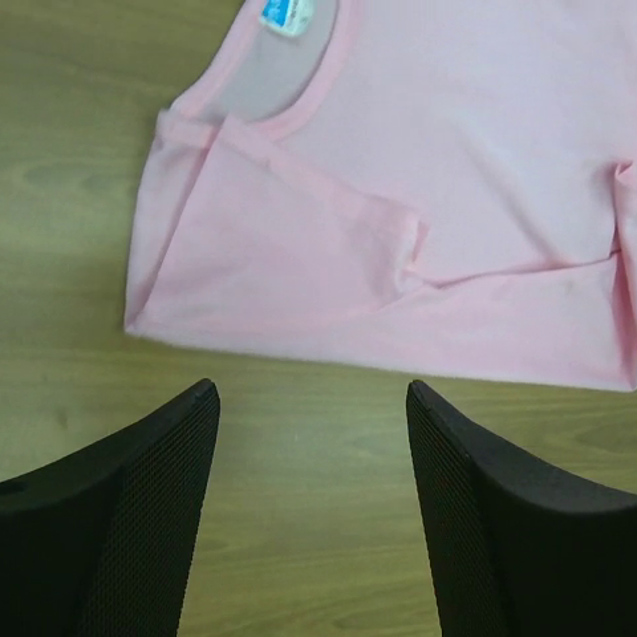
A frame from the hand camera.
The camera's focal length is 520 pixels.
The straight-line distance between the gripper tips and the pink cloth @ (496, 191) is 0.29 m.
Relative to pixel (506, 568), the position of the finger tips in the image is higher.
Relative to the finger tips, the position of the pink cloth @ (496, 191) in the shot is higher.
